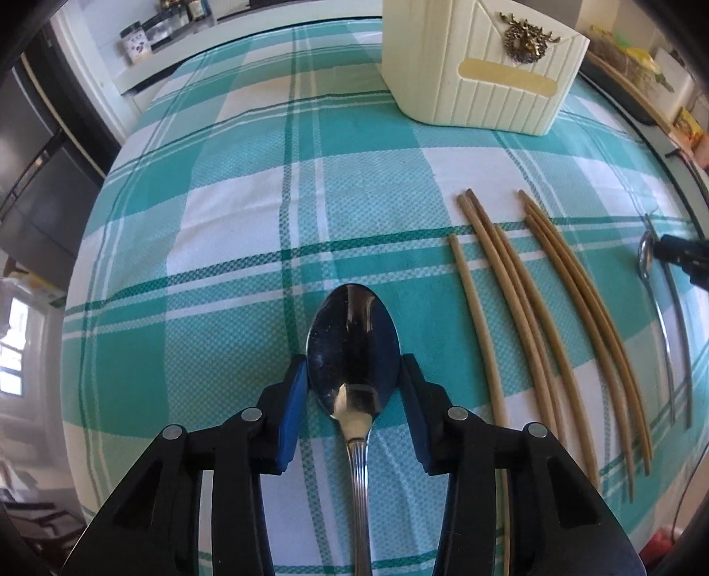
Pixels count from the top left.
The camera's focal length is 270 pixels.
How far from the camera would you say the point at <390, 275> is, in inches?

about 6 in

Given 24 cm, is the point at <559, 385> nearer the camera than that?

yes

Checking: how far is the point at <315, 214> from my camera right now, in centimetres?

about 16 cm

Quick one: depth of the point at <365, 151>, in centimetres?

about 18 cm

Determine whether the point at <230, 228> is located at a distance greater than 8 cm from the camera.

yes

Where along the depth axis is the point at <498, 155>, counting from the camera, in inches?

about 7 in

